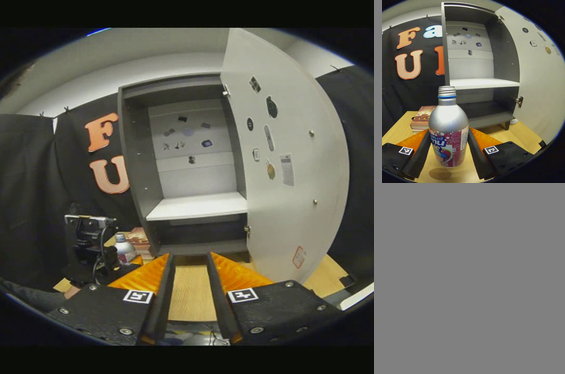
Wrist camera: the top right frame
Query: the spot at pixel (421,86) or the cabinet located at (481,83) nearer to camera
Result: The cabinet located at (481,83).
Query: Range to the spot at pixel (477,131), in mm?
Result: 124 mm.
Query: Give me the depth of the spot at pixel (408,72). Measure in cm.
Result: 55.6 cm.
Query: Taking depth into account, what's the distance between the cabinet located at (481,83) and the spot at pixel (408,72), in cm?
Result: 68.0 cm.
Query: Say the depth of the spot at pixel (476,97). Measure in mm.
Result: 582 mm.
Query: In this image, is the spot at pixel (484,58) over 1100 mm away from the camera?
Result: No.
